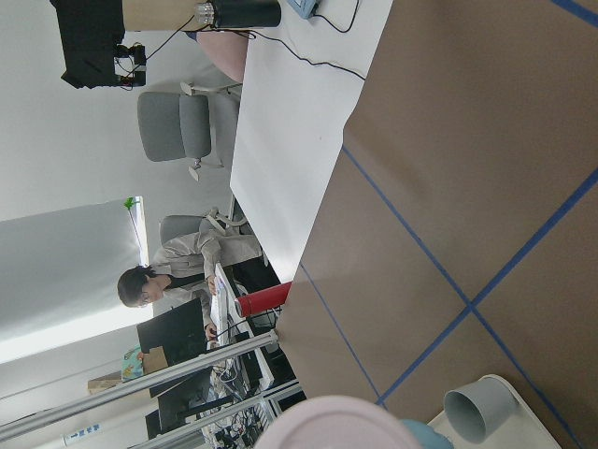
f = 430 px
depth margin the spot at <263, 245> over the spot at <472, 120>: 106 cm
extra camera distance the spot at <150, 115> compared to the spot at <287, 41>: 148 cm
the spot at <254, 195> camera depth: 163 cm
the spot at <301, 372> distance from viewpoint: 133 cm
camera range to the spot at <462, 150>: 63 cm
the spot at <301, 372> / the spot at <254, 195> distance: 66 cm
